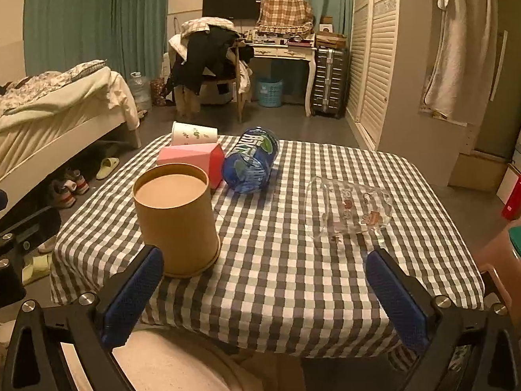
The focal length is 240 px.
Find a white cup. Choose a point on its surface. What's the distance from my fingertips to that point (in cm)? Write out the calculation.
Where the fingertips would meet: pixel (268, 245), depth: about 12.9 cm
White cup: pixel (183, 133), depth: about 40.4 cm
Ahead = object depth - fingertip depth = 40.4 - 12.9 = 27.5 cm
Right of the fingertips: about -14.5 cm
Down from the fingertips: about -11.5 cm
Distance = sqrt(ahead^2 + right^2 + down^2) = sqrt(27.5^2 + (-14.5)^2 + (-11.5)^2) = 33.1 cm
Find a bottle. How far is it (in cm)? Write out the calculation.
Pixel: (247, 166)
Edge pixels: (230, 153), (271, 167)
Span in pixels = sqrt((271 - 230)^2 + (167 - 153)^2) = 43 px
Physical span: about 6.3 cm
Depth = focal length * physical span / span in pixels = 240 * 6.3 / 43 = 35.2 cm
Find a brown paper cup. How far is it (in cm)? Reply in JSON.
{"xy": [181, 230], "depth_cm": 19.9}
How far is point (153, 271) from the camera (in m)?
0.092
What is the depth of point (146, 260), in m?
0.088
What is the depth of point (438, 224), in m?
0.303
